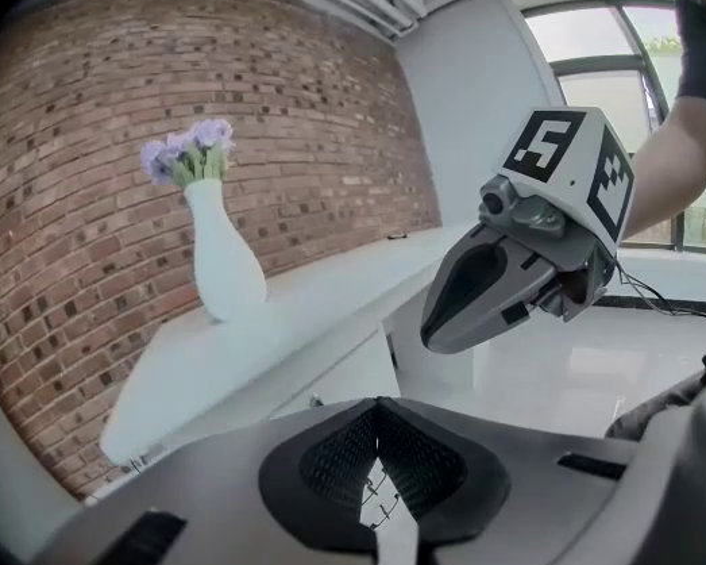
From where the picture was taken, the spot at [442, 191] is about 164.5 centimeters away.
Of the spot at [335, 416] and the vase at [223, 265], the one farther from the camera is the vase at [223, 265].
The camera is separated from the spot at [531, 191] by 10.5 centimeters.
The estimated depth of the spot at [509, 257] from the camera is 12.2 centimeters.
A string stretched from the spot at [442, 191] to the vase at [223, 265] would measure 185.3 centimeters.
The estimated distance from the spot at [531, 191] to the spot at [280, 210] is 86.1 centimeters.
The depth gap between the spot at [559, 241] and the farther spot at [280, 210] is 72.5 centimeters.
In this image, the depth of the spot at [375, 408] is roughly 9.6 centimeters.
